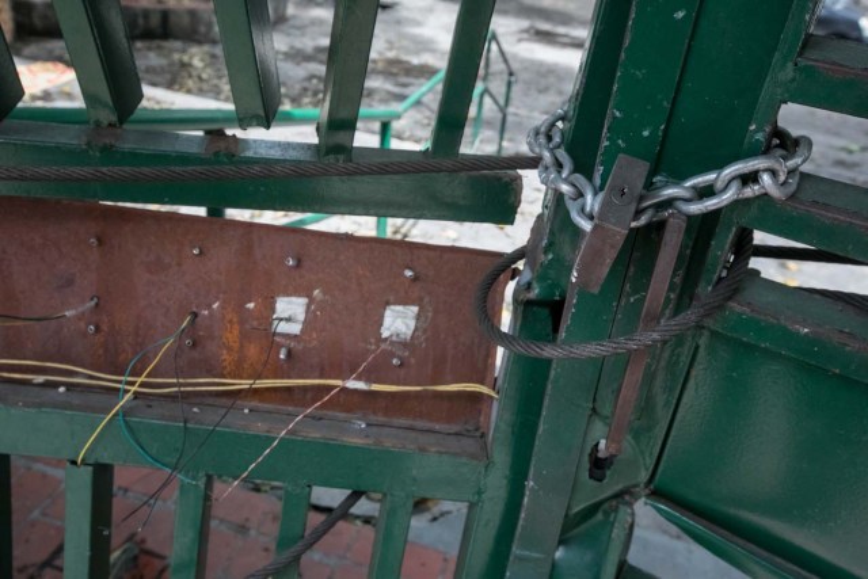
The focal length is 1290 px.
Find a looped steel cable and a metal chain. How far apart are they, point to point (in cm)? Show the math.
Looped steel cable: pixel (612, 343), depth ≈ 127.3 cm
Metal chain: pixel (663, 189), depth ≈ 123.5 cm
Gap in the image plane ≈ 15.6 cm
Depth gap = 127.3 - 123.5 = 3.8 cm
Distance = √(gap in the image plane² + depth gap²) = √(15.6² + 3.8²) = 16.1 cm
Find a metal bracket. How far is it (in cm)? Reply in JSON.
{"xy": [638, 355], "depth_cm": 133.8}
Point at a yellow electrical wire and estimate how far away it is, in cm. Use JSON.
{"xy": [132, 389], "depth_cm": 157.5}
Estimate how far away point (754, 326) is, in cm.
132.7
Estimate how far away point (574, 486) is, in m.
1.487
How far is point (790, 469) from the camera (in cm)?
140.1
